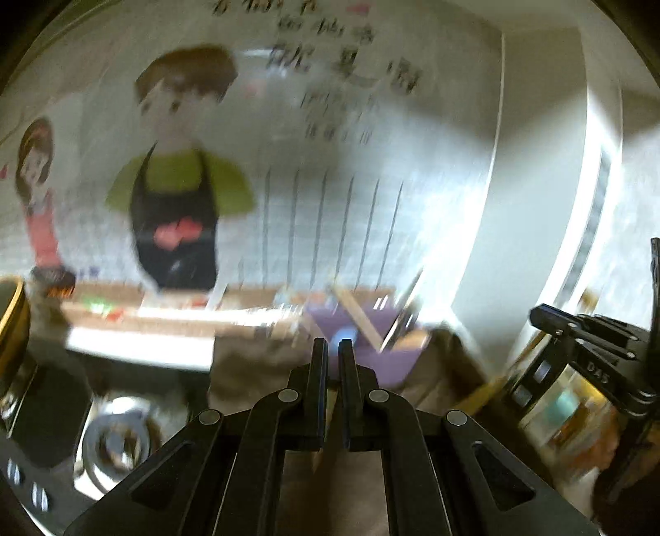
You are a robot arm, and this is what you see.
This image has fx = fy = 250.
Q: the camera and point column 258, row 272 more than 20 centimetres apart? (yes/no)
A: yes
Q: Check if point column 286, row 192 is closer to camera than point column 408, row 427. (yes/no)
A: no
Q: camera to point column 418, row 384 distance pls
(Unit: cm)
A: approx. 40 centimetres
Q: What's the distance to point column 308, row 240 from the camera position in cm?
A: approx. 40 centimetres
Q: Measure point column 408, row 427 to point column 289, row 293, straight line. (Unit: cm)
A: approx. 39 centimetres
Q: What's the z-distance of point column 289, row 293 from the camera in cm?
A: approx. 44 centimetres
Q: How far does the camera sit from point column 286, row 276 in cm?
A: approx. 43 centimetres
